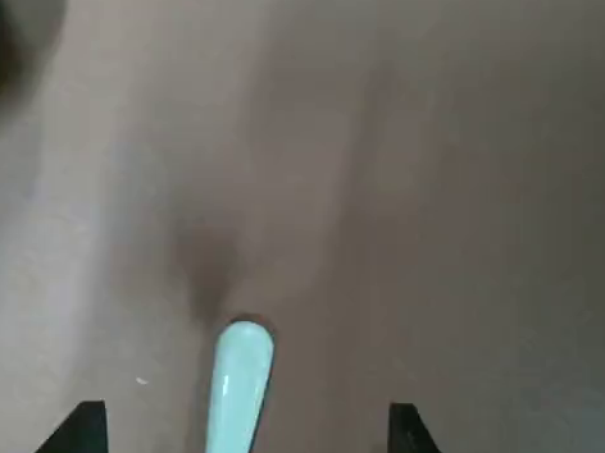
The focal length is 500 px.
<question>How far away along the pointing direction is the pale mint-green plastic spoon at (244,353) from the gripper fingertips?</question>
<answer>4.7 cm in the pointing direction.</answer>
